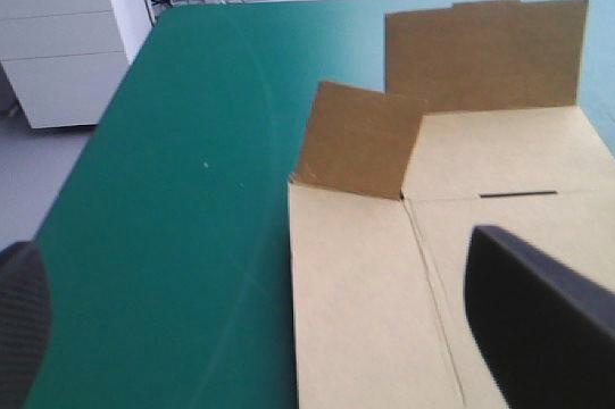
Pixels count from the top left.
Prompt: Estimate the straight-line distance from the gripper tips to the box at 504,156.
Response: Around 16.8 inches to the box at 504,156.

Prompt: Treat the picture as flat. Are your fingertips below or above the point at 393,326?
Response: The fingertips appear above the point at 393,326 in the picture.

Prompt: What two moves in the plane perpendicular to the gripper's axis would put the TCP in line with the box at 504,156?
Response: Move 8.7 inches right and 4.9 inches down.

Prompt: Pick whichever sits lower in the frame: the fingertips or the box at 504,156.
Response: The fingertips are lower in the frame.

